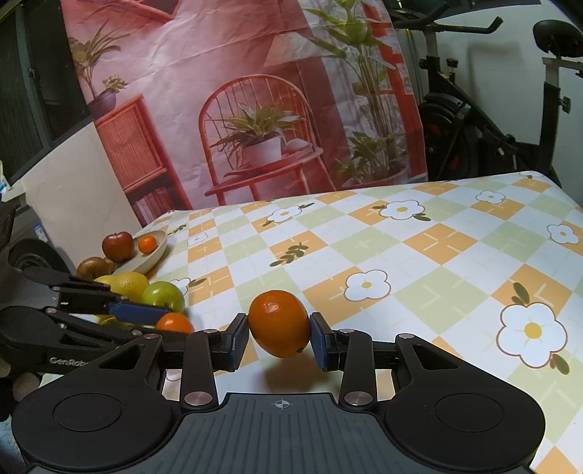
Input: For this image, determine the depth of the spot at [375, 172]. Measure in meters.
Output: 1.061 meters.
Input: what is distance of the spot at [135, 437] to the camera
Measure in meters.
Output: 0.038 meters.
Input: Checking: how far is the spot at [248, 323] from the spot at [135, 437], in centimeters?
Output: 10.4 centimeters.
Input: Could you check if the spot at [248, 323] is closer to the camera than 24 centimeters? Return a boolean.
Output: True
